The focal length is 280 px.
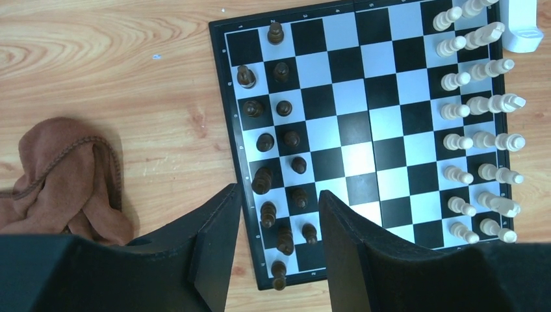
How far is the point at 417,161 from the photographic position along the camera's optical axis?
286 mm

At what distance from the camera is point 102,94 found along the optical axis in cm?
29.0

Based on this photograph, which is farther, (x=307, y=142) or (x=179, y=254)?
(x=307, y=142)

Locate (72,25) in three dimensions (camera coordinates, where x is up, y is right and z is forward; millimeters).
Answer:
(136, -211, 281)

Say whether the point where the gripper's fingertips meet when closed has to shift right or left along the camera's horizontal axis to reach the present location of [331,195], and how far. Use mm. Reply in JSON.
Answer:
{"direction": "right", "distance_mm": 24}

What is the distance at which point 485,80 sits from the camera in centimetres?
27.8

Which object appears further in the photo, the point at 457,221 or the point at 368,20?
the point at 457,221

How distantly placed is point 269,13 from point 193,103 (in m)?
0.117

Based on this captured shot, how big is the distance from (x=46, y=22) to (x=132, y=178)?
17.8cm

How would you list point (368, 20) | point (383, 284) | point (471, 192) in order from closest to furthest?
point (383, 284)
point (368, 20)
point (471, 192)

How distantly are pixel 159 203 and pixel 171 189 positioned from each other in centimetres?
2.1

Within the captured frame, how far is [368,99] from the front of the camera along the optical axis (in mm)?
278

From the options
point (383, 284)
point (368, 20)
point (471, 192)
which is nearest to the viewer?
point (383, 284)

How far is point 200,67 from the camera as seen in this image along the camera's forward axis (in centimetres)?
28.8

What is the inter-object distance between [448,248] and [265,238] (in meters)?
0.198

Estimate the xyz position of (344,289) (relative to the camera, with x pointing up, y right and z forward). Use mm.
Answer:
(-40, 20, 86)

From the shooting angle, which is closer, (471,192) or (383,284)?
(383,284)

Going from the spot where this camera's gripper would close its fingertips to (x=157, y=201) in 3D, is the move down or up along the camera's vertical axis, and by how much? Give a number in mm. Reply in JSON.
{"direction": "down", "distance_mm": 28}

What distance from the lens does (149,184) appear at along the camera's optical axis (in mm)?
302

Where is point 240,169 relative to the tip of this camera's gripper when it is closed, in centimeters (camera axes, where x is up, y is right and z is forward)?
(0.7, -4.0, 13.8)

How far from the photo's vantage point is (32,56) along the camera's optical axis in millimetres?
284

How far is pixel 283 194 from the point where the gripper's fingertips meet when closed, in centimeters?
14.1

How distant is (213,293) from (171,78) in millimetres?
251

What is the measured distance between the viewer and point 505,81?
11.57 inches

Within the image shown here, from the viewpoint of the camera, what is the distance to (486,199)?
28.1 centimetres

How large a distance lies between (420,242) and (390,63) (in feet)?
0.623

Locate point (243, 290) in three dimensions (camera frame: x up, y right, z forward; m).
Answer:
(-0.150, -0.042, 0.318)
